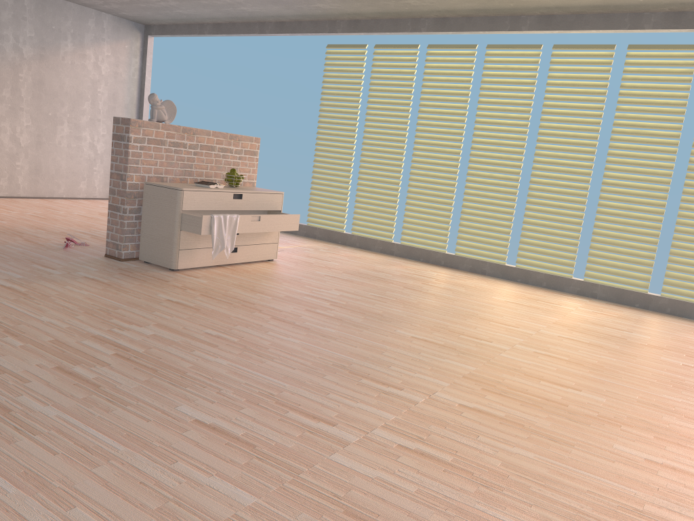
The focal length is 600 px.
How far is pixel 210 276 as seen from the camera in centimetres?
438

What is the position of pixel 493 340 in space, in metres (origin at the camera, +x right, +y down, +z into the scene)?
(0.88, 0.48, 3.60)

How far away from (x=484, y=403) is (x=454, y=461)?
597 mm

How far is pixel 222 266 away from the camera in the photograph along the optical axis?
481 centimetres

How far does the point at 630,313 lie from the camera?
16.2 feet

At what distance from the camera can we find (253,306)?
3.70 metres

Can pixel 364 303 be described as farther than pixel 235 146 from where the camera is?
No

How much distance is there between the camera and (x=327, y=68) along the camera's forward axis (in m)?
6.88

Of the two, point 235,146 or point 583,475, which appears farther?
point 235,146

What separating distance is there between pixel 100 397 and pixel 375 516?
112cm

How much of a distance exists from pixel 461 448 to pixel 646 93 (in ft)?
13.9

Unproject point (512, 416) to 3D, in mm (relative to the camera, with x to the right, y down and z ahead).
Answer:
(682, 640, 2472)

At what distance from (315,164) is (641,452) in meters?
5.35

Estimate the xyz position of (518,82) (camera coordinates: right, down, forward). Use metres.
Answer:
(1.63, -1.69, 5.69)

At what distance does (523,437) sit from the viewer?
2280 millimetres

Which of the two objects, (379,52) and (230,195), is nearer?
(230,195)

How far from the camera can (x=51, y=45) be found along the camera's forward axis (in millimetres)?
7427

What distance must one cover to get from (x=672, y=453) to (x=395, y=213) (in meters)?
4.45

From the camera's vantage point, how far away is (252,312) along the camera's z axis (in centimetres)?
355

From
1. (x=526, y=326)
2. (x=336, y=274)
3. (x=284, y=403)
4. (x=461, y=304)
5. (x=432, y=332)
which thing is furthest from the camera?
(x=336, y=274)

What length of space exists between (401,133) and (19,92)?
463 cm

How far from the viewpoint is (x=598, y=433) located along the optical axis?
2401 millimetres

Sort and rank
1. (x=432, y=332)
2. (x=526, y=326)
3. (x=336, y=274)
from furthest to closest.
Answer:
(x=336, y=274) → (x=526, y=326) → (x=432, y=332)
